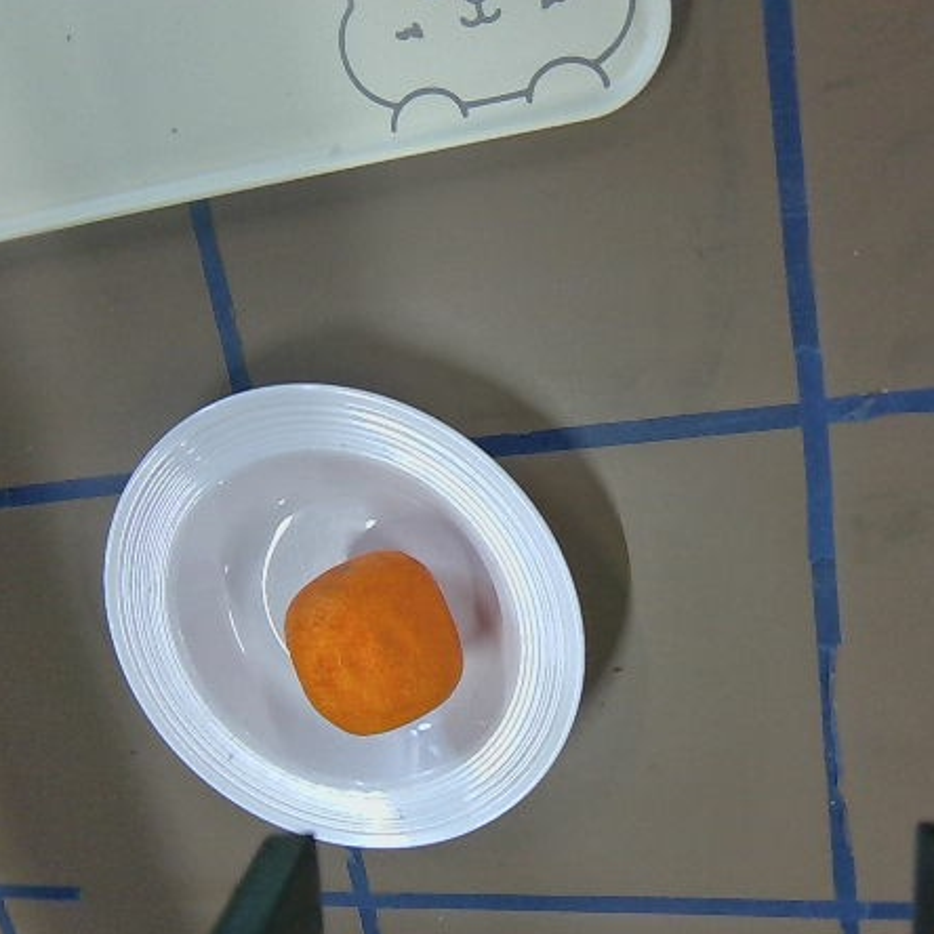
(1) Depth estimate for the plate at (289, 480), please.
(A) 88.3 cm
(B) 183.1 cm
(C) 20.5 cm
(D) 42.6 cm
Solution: (D) 42.6 cm
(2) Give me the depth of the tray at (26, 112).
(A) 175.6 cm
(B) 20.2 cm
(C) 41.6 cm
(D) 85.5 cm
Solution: (C) 41.6 cm
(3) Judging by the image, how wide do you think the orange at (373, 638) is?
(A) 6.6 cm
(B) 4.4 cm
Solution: (A) 6.6 cm
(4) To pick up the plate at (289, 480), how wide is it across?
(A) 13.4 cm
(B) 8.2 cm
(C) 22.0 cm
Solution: (C) 22.0 cm
